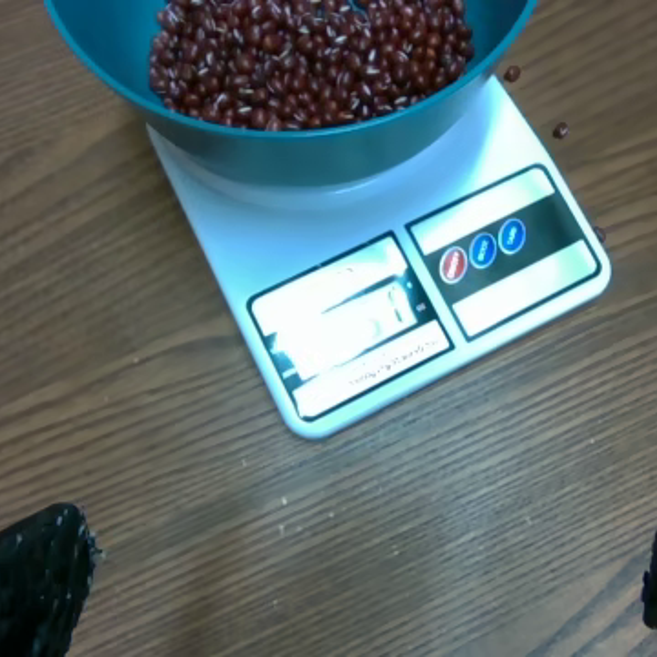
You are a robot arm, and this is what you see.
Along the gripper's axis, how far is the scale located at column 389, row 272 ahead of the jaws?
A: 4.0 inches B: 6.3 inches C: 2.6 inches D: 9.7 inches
B: 6.3 inches
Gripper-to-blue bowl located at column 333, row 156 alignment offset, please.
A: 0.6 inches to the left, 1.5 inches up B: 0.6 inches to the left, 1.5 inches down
A: 0.6 inches to the left, 1.5 inches up
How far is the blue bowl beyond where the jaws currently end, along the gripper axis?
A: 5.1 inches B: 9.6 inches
A: 5.1 inches
